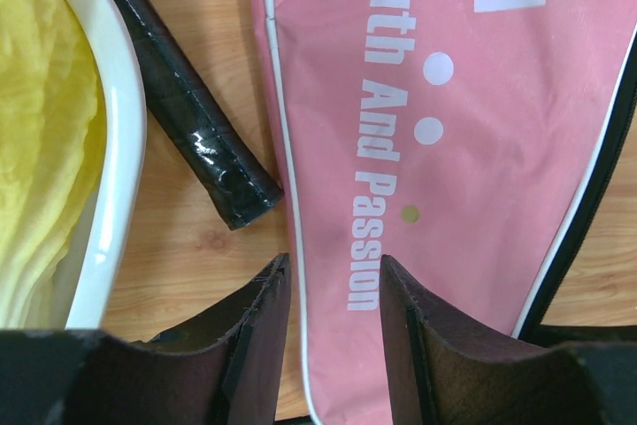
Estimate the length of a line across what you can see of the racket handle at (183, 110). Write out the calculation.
Real size ≈ 2.4 cm
Edges: (161, 127), (209, 92)
Size in the image = sqrt((209 - 161)^2 + (127 - 92)^2) = 59 px
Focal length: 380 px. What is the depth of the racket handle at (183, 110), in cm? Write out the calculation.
Distance = focal length * real size / size in the image = 380 * 2.4 / 59 = 15.5 cm
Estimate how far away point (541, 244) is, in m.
0.204
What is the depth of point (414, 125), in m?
0.178
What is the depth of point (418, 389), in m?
0.077
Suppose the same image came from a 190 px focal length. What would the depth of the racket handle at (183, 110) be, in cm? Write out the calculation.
Distance = focal length * real size / size in the image = 190 * 2.4 / 59 = 7.7 cm
